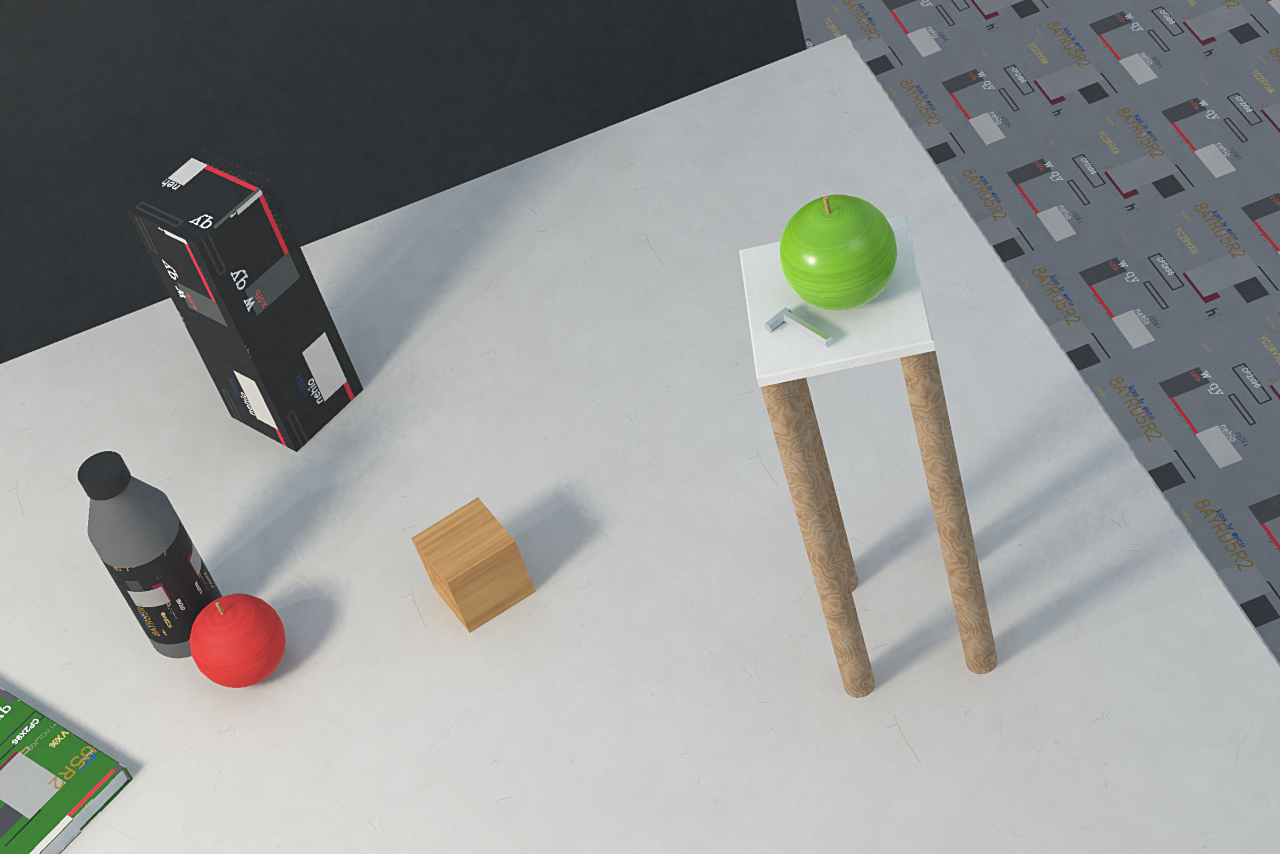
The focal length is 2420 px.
What is the true 3D distance from the block at pixel x=474, y=564 to the hex key at pixel x=799, y=325? Answer: Around 0.35 metres, point to point.
What is the depth value of the hex key at pixel x=799, y=325? Answer: Its depth is about 1.26 metres.
the depth at the box at pixel x=247, y=298? Answer: I'd estimate 1.61 metres.
